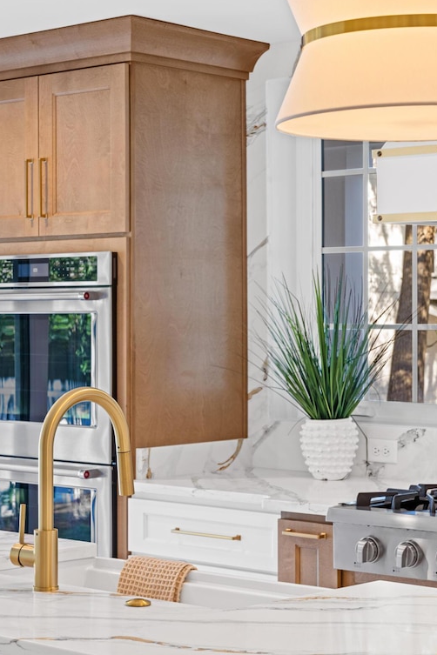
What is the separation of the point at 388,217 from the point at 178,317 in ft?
3.37

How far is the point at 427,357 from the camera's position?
408cm

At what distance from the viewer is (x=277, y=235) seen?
4.32 meters

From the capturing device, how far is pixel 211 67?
4187mm

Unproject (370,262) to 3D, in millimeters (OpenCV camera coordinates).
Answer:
(552, -237, 4230)

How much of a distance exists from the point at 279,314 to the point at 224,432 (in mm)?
480

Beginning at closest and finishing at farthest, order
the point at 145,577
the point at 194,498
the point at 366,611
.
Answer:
the point at 366,611
the point at 145,577
the point at 194,498

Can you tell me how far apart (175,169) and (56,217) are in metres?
0.46

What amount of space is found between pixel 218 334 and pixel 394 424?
2.36ft

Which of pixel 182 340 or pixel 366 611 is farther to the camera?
pixel 182 340

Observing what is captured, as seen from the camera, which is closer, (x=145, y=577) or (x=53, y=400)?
(x=145, y=577)

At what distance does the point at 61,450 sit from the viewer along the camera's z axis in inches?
161

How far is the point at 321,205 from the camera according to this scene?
170 inches

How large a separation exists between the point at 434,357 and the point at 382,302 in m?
0.28

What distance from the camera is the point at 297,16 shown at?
1464mm

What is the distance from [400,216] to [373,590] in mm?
1592

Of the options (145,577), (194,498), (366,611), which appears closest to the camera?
(366,611)

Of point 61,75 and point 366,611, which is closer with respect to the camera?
point 366,611

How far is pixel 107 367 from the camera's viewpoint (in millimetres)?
3937

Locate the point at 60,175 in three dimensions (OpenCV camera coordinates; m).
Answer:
(-0.56, -0.54, 4.11)

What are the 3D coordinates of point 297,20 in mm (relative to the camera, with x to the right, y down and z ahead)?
(102, -397, 1499)

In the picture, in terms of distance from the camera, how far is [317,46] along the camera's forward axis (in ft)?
4.68

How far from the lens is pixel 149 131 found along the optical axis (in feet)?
13.1
